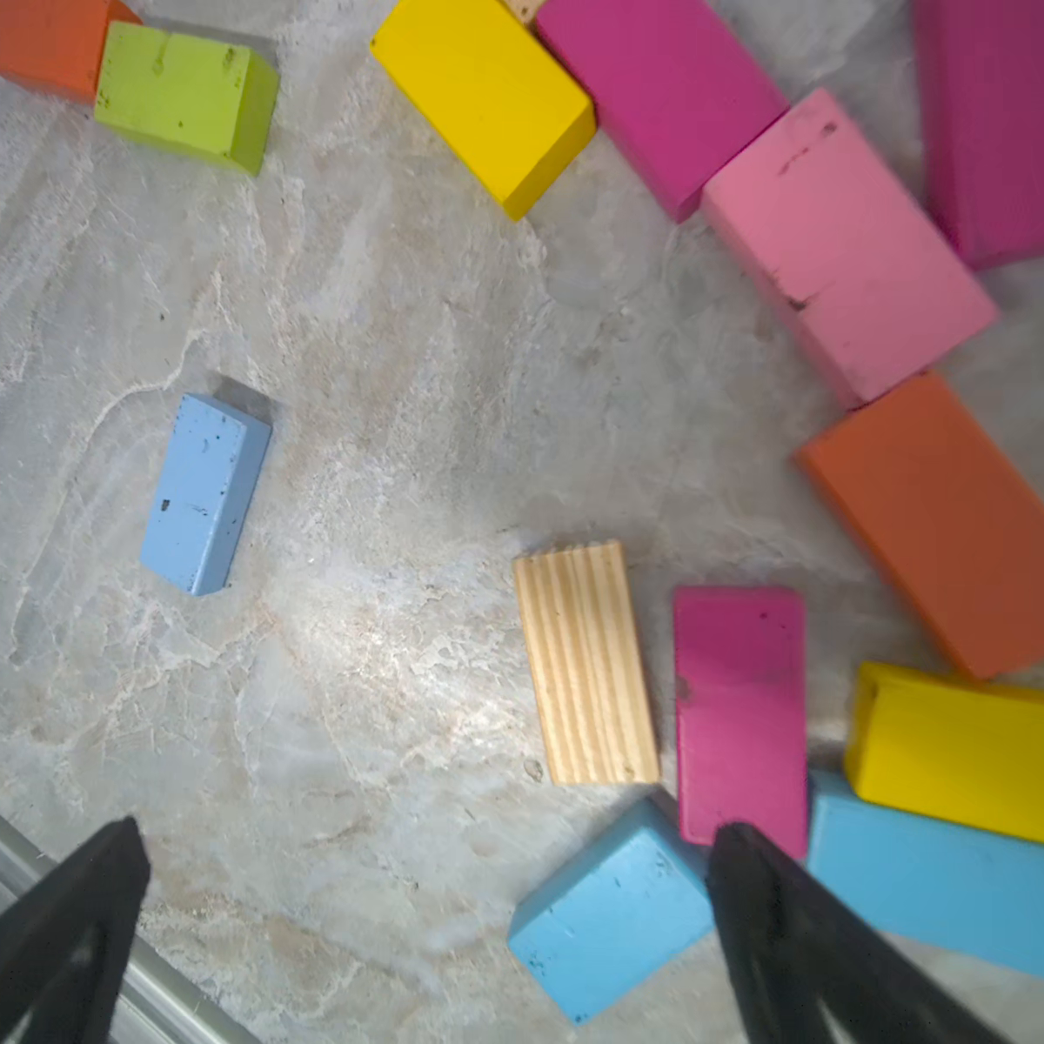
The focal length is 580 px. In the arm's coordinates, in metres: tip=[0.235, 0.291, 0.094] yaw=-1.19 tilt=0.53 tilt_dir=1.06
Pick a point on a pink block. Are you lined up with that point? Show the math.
Pink block: pixel (845, 245)
Going straight down, the gripper lands at: (532, 699)
Offset right in the image ≈ 0.070 m
Offset up in the image ≈ 0.107 m
Image right, in the arm's axes = (cos(yaw), sin(yaw)) = (cos(-1.19), sin(-1.19)) = (0.372, -0.928)
Image up, in the arm's axes = (-sin(yaw), cos(yaw)) = (0.928, 0.372)
Move = offset right · image right + offset up · image up = 0.070 · (0.372, -0.928) + 0.107 · (0.928, 0.372) = (0.125, -0.025) m
Goal = tip + move = (0.235, 0.291) + (0.125, -0.025) = (0.360, 0.266) m
Length of the move = √(0.125² + (-0.025)²) = 0.127 m
Lined up (within 0.02 m)? 0.127 ≥ 0.02, so no
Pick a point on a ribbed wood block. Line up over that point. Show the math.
Ribbed wood block: pixel (585, 666)
Going straight down, the gripper lands at: (532, 699)
Offset right in the image ≈ 0.015 m
Offset up in the image ≈ 0.010 m
Image right, in the arm's axes = (cos(yaw), sin(yaw)) = (cos(-1.19), sin(-1.19)) = (0.372, -0.928)
Image up, in the arm's axes = (-sin(yaw), cos(yaw)) = (0.928, 0.372)
Move = offset right · image right + offset up · image up = 0.015 · (0.372, -0.928) + 0.010 · (0.928, 0.372) = (0.015, -0.010) m
Goal = tip + move = (0.235, 0.291) + (0.015, -0.010) = (0.250, 0.281) m
Length of the move = √(0.015² + (-0.010)²) = 0.018 m
Lined up before moving (within 0.02 m)? 0.018 < 0.02, so yes
